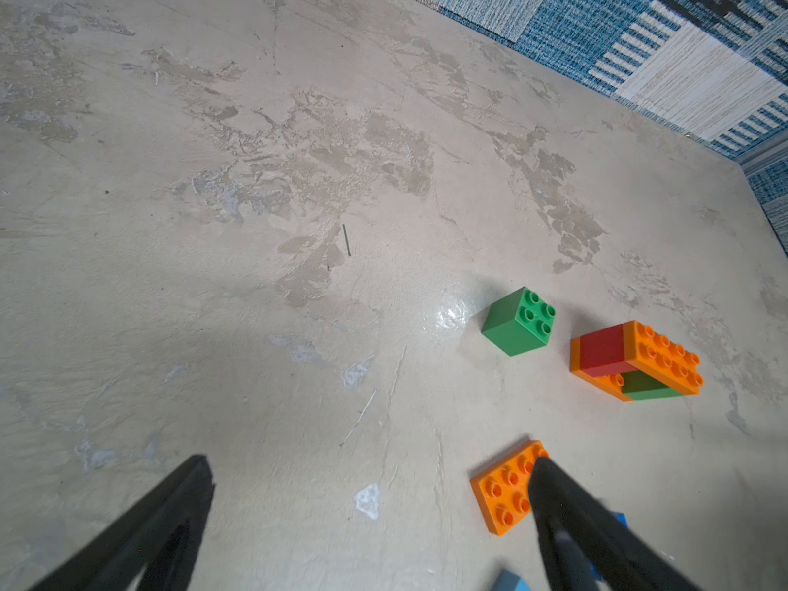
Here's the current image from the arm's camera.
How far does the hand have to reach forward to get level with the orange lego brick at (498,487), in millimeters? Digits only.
74
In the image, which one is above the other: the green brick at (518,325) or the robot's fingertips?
the green brick at (518,325)
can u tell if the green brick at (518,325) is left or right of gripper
right
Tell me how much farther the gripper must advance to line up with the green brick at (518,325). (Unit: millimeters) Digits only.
142
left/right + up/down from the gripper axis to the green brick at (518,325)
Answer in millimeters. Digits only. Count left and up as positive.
-106, -45
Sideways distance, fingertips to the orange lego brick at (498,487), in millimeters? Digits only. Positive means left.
-81
